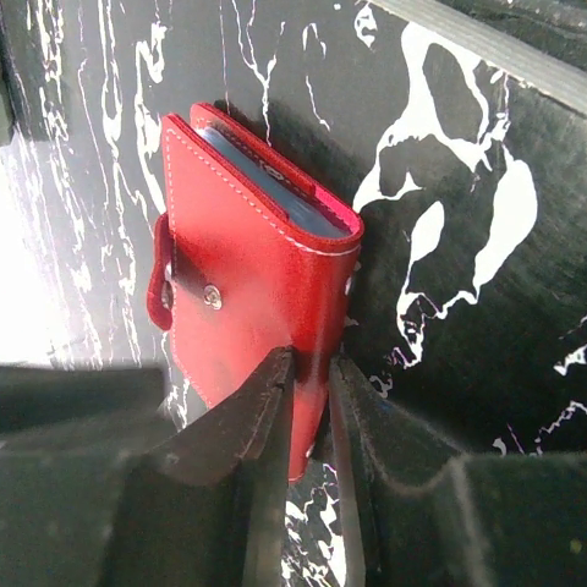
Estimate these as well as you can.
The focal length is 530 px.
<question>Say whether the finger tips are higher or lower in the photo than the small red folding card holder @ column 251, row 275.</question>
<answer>The finger tips are lower in the photo.</answer>
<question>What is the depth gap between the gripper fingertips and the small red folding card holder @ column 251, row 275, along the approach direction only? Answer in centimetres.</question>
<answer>The small red folding card holder @ column 251, row 275: 1.5 cm.</answer>
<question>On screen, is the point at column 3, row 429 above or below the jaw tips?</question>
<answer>The point at column 3, row 429 appears below the jaw tips in the image.</answer>
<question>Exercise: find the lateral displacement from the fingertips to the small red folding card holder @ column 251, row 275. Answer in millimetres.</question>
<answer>16 mm left, roughly.</answer>
